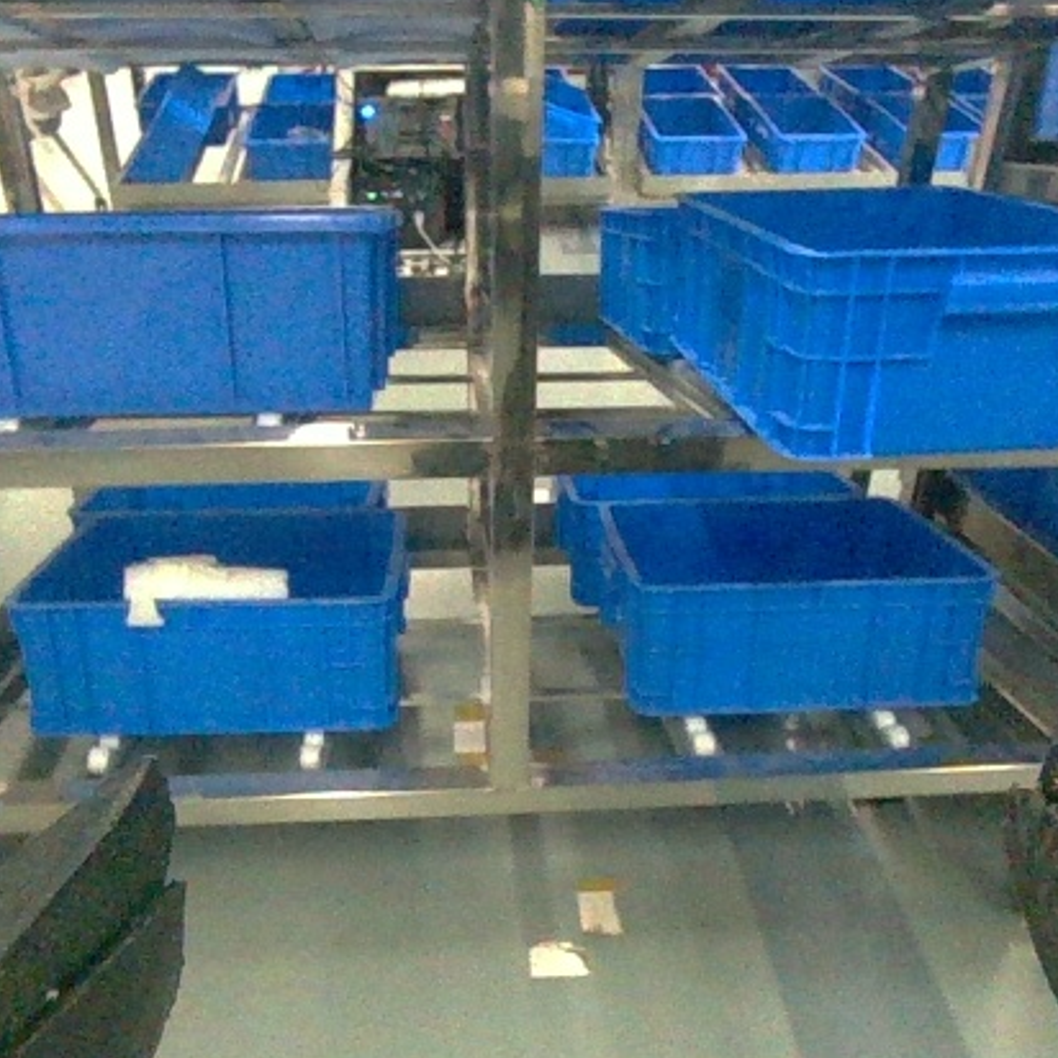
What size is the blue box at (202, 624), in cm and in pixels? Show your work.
Actual size ≈ 41.4 cm
Endpoints: (17, 629), (402, 619)
Size in the image = sqrt((402 - 17)^2 + (629 - 619)^2) = 385 px
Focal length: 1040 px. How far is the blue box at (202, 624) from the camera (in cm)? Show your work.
Distance from the camera = focal length * actual size / size in the image = 1040 * 41.4 / 385 = 111.8 cm
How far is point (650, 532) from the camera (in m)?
1.457
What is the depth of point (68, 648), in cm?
113.3
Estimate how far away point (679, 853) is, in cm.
139.5
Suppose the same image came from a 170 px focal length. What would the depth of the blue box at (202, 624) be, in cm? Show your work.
Distance from the camera = focal length * actual size / size in the image = 170 * 41.4 / 385 = 18.3 cm
